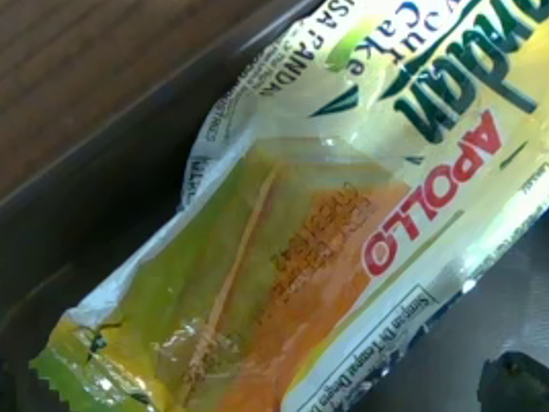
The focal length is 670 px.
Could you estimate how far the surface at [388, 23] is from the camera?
10.9 centimetres
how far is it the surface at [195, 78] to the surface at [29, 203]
3.9 centimetres
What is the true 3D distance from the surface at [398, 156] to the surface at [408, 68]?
1.5 centimetres
